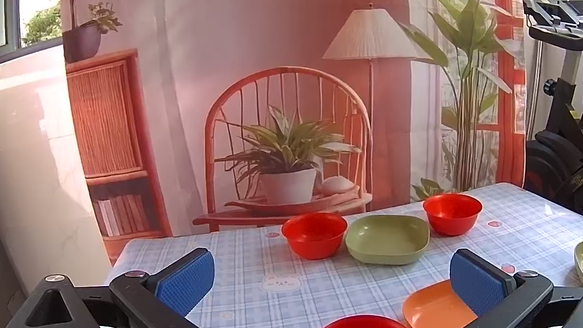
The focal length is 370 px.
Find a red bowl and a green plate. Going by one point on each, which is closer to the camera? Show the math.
Red bowl: at (322, 243), depth ≈ 57.3 cm
Green plate: at (374, 239), depth ≈ 63.4 cm
Comparison: 57.3 < 63.4
Closer to the camera: red bowl
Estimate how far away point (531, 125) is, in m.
1.145
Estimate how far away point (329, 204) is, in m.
0.898
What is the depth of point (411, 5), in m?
0.789
